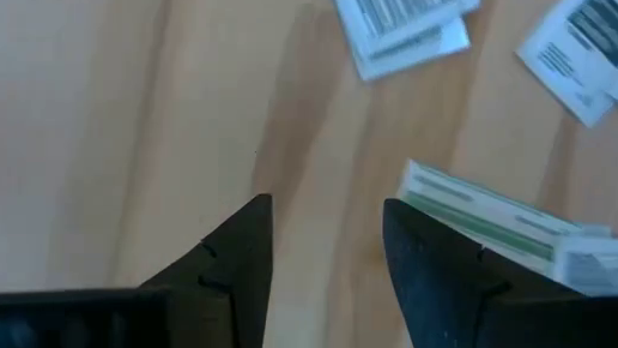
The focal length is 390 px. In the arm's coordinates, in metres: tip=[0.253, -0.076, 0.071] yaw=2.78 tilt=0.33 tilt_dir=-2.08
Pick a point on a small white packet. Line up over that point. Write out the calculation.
Small white packet: pixel (612, 263)
Where the gripper would land: (313, 184)
Offset right in the picture ≈ 0.141 m
Offset up in the picture ≈ -0.040 m
Picture right, in the arm's axes = (cos(yaw), sin(yaw)) = (cos(2.78), sin(2.78)) = (-0.935, 0.354)
Picture up, in the arm's axes = (-sin(yaw), cos(yaw)) = (-0.354, -0.935)
Move = offset right × picture right + offset up × picture up = 0.141 × (-0.935, 0.354) + (-0.040) × (-0.354, -0.935) = (-0.118, 0.087) m
Target = tip + move = (0.253, -0.076) + (-0.118, 0.087) = (0.135, 0.011) m
Length of the move = √((-0.118)² + 0.087²) = 0.147 m
Already lined up (within 0.02 m)? 0.147 ≥ 0.02, so no
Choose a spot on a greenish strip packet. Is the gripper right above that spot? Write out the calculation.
Greenish strip packet: pixel (474, 213)
Where the gripper would land: (313, 184)
Offset right in the picture ≈ 0.075 m
Offset up in the picture ≈ -0.014 m
Picture right, in the arm's axes = (cos(yaw), sin(yaw)) = (cos(2.78), sin(2.78)) = (-0.935, 0.354)
Picture up, in the arm's axes = (-sin(yaw), cos(yaw)) = (-0.354, -0.935)
Move = offset right × picture right + offset up × picture up = 0.075 × (-0.935, 0.354) + (-0.014) × (-0.354, -0.935) = (-0.065, 0.040) m
Target = tip + move = (0.253, -0.076) + (-0.065, 0.040) = (0.188, -0.036) m
Length of the move = √((-0.065)² + 0.040²) = 0.076 m
Lined up (within 0.02 m)? 0.076 ≥ 0.02, so no
